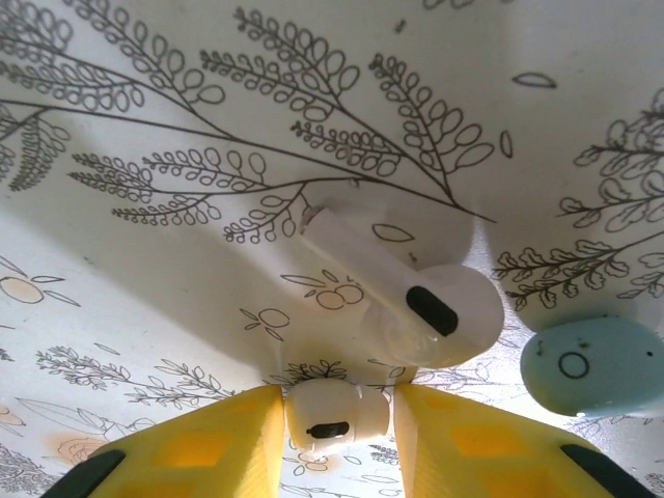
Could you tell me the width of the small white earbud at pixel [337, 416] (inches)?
0.6 inches

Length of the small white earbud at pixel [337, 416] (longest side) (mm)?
23 millimetres

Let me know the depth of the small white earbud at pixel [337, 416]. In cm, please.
8.4 centimetres

